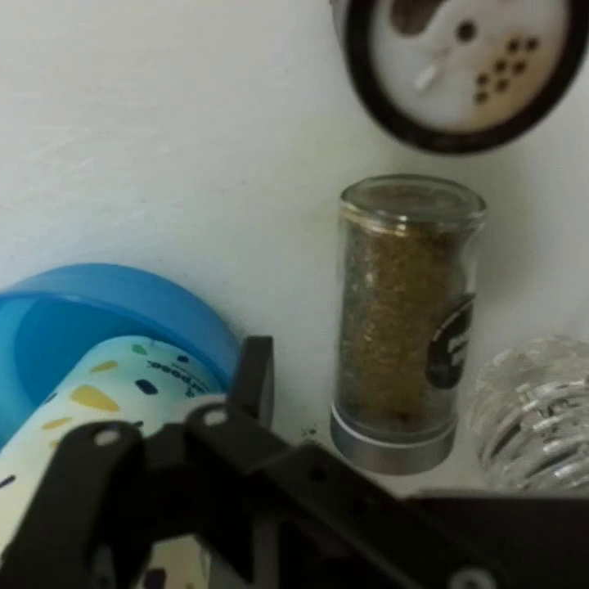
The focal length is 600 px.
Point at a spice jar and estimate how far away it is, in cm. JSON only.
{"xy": [410, 215], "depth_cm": 15.4}
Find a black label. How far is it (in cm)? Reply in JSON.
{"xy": [447, 352], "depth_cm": 16.8}
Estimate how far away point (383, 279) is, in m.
0.158
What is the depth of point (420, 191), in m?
0.173
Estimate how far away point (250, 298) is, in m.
0.214
